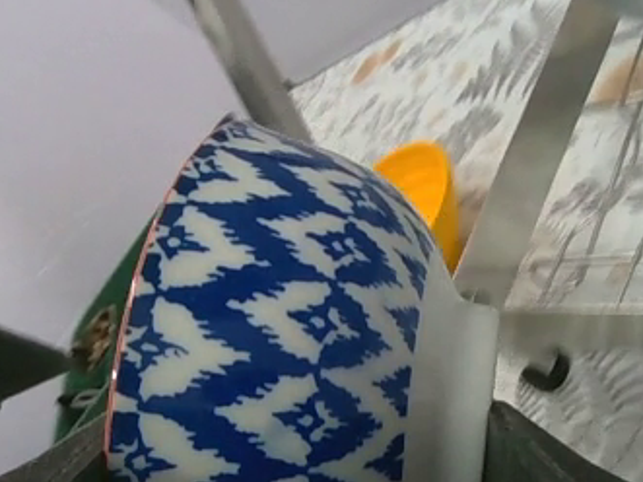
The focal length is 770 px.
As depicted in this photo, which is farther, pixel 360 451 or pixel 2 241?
pixel 2 241

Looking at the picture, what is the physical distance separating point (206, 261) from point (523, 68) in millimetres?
445

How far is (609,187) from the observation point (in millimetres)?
387

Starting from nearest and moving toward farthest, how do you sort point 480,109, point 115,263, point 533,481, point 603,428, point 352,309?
point 533,481
point 352,309
point 603,428
point 480,109
point 115,263

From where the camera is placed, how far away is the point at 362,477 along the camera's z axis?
0.397 feet

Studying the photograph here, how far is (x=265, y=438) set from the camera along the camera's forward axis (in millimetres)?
115

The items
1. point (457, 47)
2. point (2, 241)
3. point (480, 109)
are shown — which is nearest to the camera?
point (480, 109)

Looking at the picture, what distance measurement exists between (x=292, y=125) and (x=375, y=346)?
0.170 metres

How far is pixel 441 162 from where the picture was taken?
453 millimetres

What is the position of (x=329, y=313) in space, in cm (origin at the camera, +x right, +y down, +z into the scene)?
(0.1, 1.2, 12.3)

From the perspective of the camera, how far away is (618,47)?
17.63 inches

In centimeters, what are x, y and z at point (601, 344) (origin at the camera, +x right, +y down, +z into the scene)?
(12.3, 4.6, 33.4)

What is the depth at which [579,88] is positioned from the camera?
1.162ft

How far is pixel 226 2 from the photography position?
0.274 meters

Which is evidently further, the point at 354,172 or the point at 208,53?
the point at 208,53

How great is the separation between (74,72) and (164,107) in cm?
11.1

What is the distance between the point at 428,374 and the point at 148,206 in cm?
84.0

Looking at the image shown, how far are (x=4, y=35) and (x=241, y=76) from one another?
27.47 inches

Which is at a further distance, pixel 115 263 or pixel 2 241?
pixel 115 263

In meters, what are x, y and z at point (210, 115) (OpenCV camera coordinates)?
(-0.140, -0.157, 0.988)

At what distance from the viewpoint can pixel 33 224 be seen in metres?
0.869

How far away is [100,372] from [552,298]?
498 mm

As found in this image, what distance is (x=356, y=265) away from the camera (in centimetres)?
12.9
